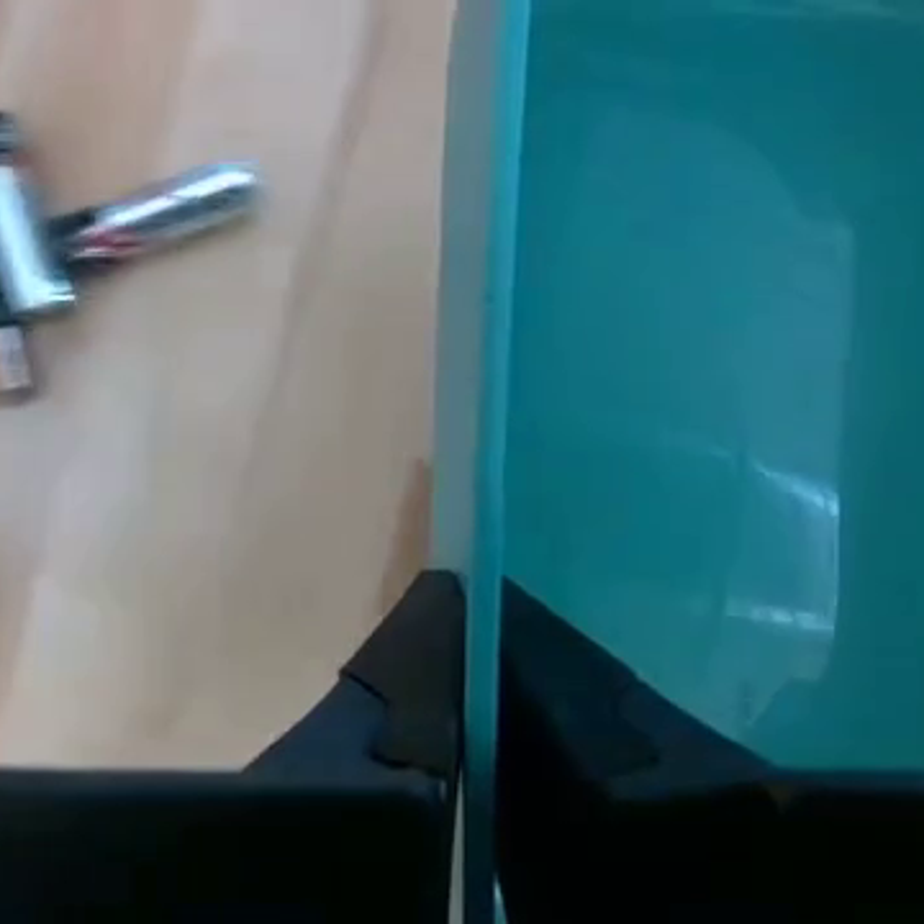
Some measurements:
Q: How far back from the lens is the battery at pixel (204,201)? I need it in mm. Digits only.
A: 205
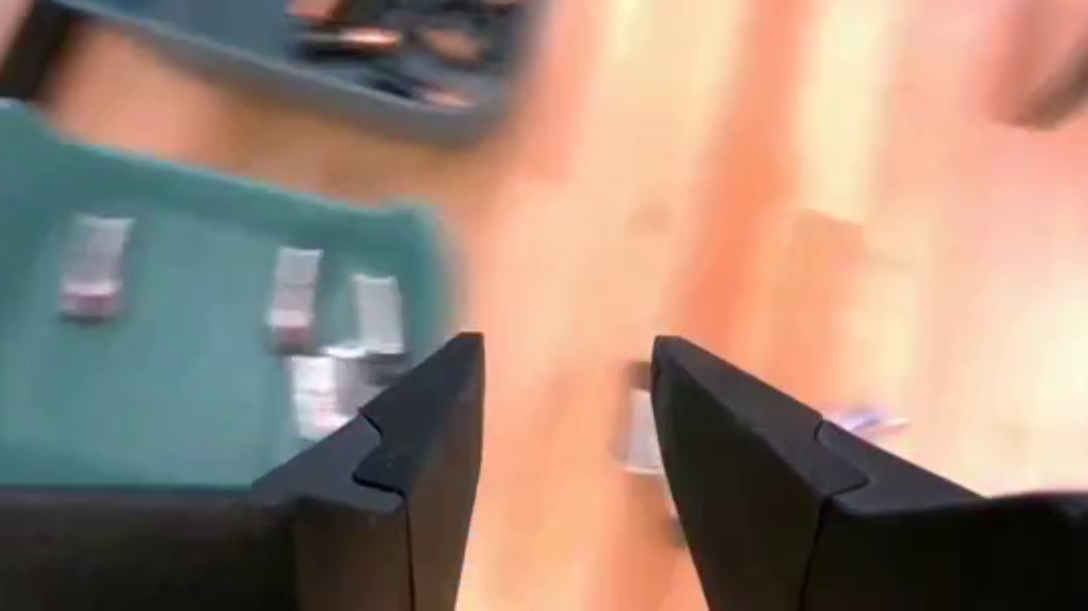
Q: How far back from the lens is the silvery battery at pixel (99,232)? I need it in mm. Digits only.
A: 298
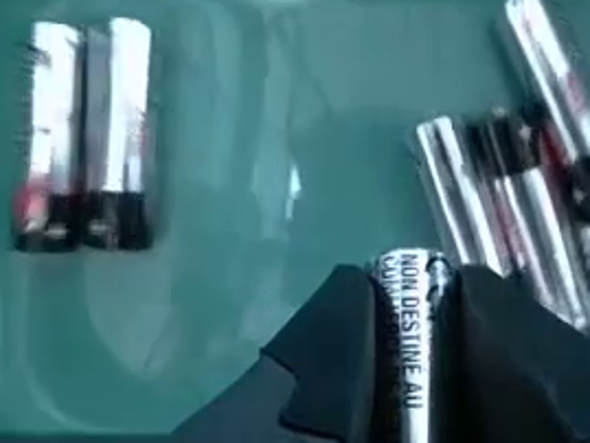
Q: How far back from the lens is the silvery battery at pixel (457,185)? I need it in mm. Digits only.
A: 153
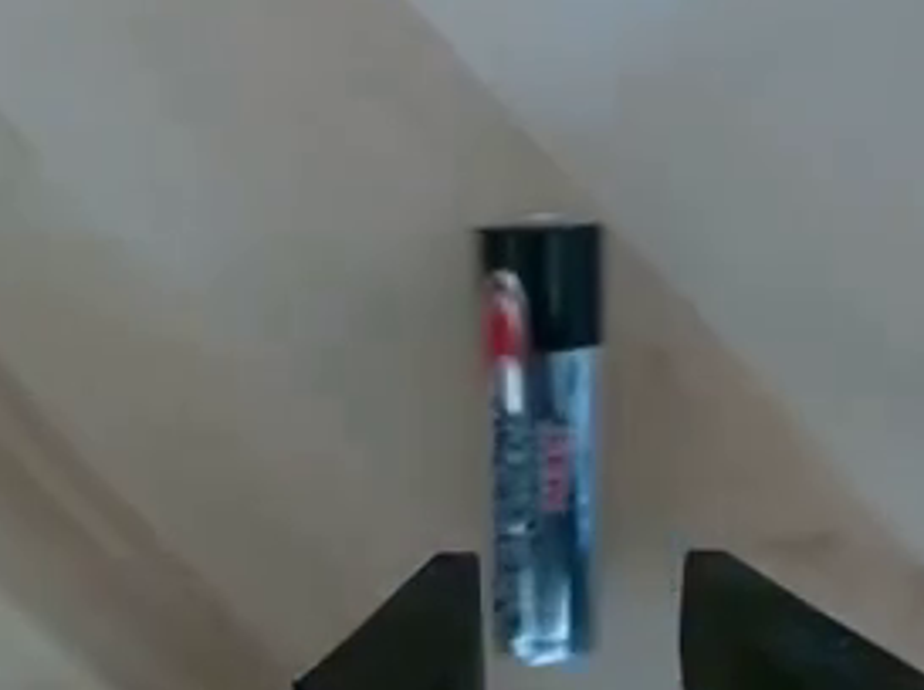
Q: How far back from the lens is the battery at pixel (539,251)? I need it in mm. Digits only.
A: 119
